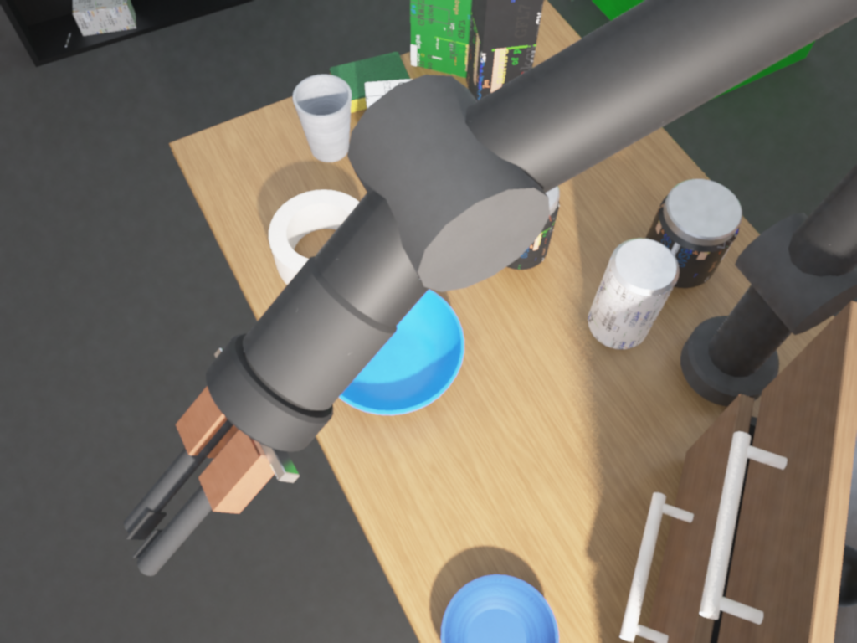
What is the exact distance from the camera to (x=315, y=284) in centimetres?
37.0

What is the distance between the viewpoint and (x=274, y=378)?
37.8cm

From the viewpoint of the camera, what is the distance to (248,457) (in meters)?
0.394

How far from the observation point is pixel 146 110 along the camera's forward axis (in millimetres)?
2210

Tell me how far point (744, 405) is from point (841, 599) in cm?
16.6

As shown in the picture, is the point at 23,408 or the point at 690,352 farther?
the point at 23,408

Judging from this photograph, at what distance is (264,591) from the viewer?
1.584 metres

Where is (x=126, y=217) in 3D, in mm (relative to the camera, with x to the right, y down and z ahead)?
(-795, -275, 2030)

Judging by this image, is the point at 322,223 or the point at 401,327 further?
the point at 322,223

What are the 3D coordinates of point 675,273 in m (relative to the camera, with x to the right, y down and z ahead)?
(0.237, -0.046, 0.737)

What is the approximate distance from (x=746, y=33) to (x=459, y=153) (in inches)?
5.20

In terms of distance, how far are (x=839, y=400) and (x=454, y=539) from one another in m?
0.387

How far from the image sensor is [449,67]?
1.017 m

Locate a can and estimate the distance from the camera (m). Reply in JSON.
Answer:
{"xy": [632, 292], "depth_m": 0.732}

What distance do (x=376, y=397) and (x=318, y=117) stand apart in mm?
326

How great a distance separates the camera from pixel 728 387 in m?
0.776

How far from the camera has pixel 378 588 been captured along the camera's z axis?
5.214ft

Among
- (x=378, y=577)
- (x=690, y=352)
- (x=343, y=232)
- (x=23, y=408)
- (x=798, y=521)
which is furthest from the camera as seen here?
(x=23, y=408)
